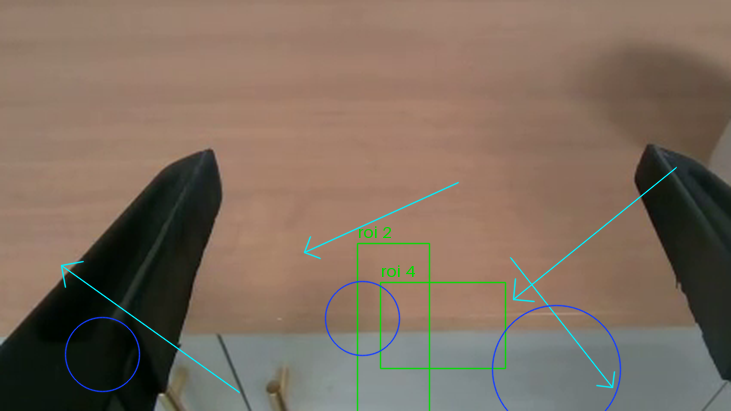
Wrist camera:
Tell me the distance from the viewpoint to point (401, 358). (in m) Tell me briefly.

Somewhere near 0.408 meters.

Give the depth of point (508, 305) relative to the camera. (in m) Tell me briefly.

The depth is 0.366 meters.

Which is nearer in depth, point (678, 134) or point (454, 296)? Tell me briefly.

Point (454, 296) is nearer.

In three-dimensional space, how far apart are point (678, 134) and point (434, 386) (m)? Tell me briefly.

Looks like 0.310 meters.

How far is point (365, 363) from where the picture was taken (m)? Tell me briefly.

Its depth is about 0.414 meters.

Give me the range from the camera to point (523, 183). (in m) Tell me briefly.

Point (523, 183) sits about 0.451 meters away.

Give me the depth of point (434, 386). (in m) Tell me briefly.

Looks like 0.447 meters.

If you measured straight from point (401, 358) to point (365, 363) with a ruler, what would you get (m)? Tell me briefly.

About 0.027 meters apart.

